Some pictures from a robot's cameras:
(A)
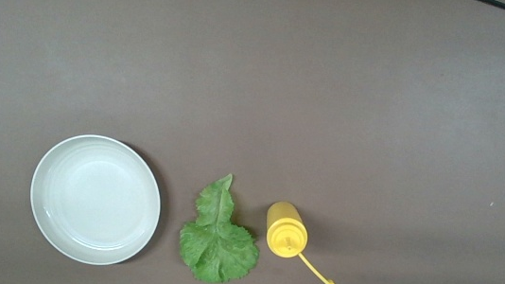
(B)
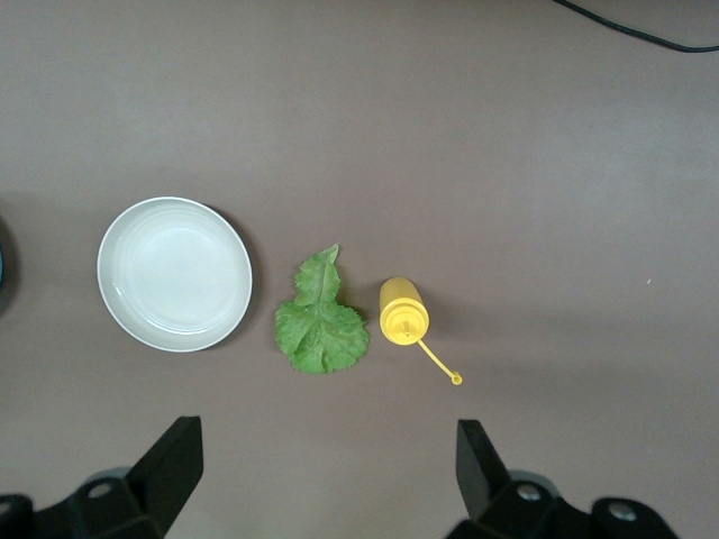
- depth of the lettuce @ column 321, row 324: 0.56m
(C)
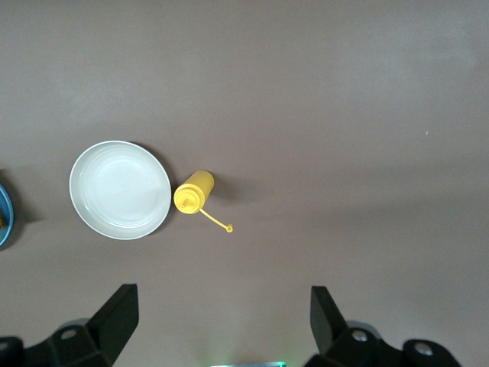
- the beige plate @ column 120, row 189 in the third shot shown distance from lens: 0.59m
